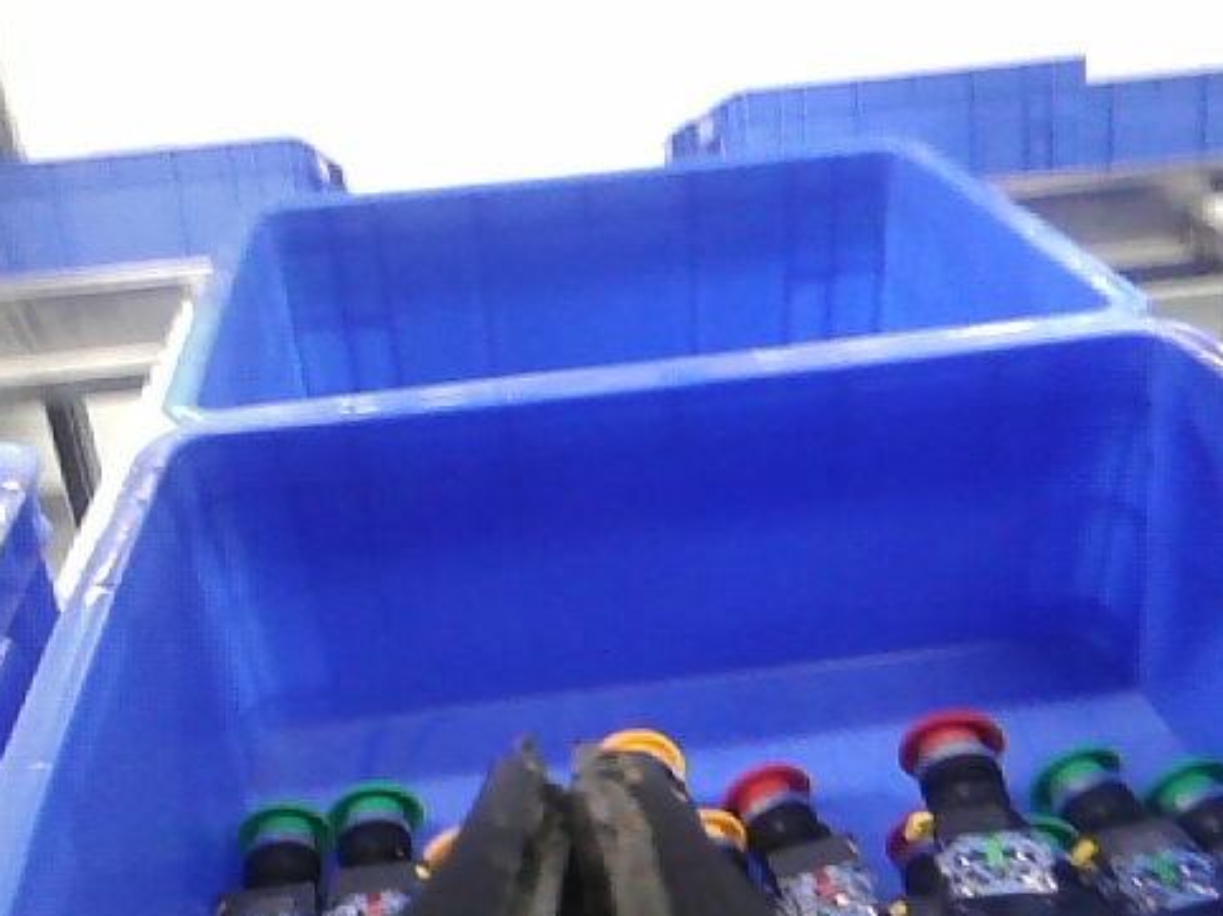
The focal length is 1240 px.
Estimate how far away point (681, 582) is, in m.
0.564
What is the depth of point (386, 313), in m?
0.821
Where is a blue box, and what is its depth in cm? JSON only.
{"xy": [379, 293], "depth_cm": 81.3}
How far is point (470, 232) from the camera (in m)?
0.800
